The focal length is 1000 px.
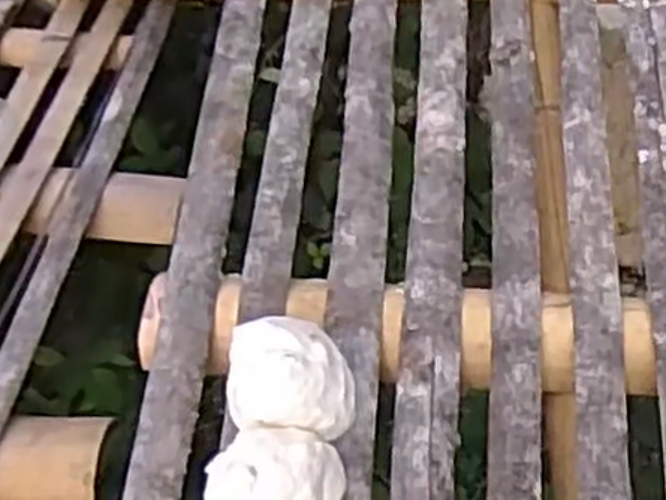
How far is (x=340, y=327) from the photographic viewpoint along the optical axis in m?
0.808

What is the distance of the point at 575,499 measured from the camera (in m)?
0.718

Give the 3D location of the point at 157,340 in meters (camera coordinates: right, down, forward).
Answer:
(-0.136, 0.074, 0.827)

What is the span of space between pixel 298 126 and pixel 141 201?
194mm

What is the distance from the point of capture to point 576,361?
77.2 centimetres

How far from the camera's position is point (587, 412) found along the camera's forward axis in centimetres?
74.2

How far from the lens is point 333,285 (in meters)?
0.834

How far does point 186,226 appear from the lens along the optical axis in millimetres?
878

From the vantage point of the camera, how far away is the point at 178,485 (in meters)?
0.758

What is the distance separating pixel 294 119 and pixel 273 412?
321 mm

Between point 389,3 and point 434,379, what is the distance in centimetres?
42.8

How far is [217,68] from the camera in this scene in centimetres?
99.3

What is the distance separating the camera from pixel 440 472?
2.394ft

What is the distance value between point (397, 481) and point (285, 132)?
0.351 meters

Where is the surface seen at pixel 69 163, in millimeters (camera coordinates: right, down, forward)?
(-252, -83, 1031)

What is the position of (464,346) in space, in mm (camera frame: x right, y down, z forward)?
(109, 79, 801)
